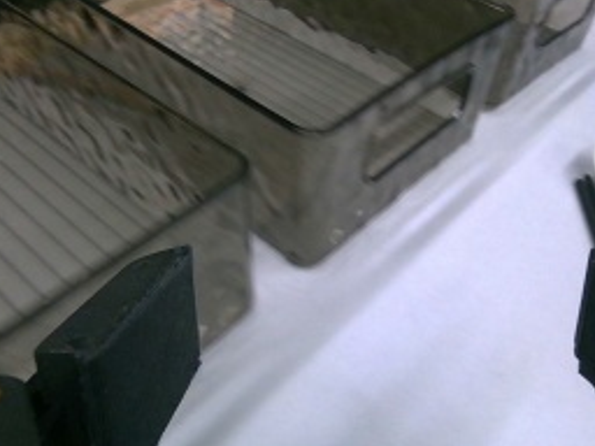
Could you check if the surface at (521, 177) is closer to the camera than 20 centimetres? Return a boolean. False
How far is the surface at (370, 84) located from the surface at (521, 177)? About 116 millimetres
